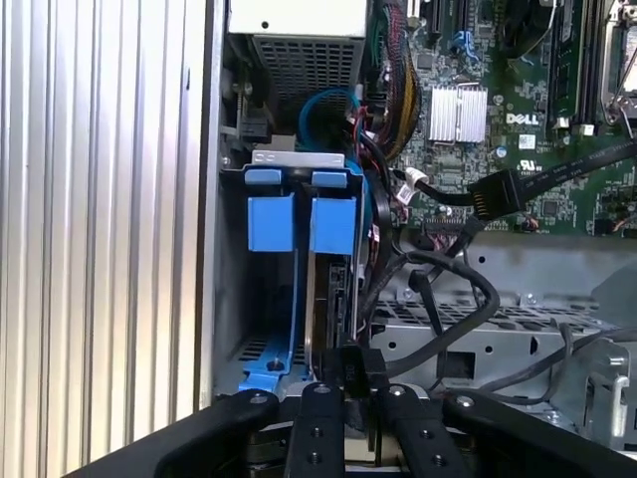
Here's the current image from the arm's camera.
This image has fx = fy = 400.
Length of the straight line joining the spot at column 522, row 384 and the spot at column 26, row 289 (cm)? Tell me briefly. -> roughly 40.2 centimeters
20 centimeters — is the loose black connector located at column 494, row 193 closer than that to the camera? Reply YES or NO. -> YES.
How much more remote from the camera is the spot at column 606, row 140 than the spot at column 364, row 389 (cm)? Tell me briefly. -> 18.3 centimeters, approximately.
